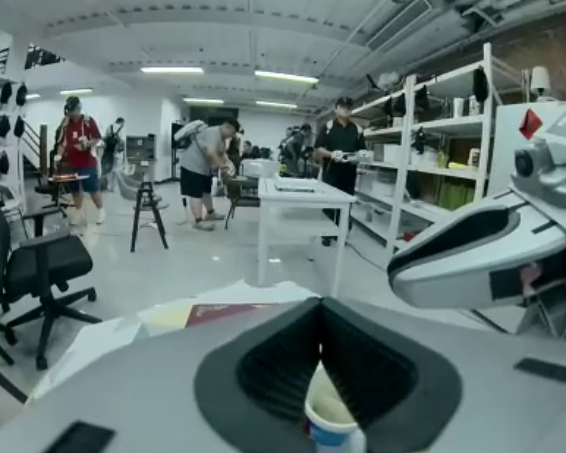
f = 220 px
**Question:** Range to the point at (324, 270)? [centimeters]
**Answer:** about 210.1 centimeters

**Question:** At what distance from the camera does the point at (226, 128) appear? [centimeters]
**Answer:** about 255.7 centimeters

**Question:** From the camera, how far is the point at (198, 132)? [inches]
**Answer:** about 99.7 inches

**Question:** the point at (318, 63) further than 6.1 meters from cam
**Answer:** no

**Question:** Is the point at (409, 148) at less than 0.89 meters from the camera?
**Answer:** no

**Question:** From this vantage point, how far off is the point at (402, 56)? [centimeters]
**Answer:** about 218.7 centimeters

